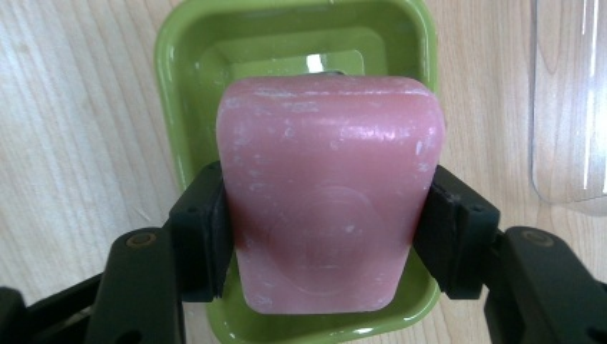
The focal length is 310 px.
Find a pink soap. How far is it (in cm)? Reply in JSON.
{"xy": [329, 139], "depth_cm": 6.1}
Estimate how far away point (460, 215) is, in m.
0.07
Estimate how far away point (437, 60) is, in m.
0.10
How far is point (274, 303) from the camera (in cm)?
8.9
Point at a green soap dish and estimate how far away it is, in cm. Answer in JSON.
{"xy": [228, 39], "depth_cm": 10.8}
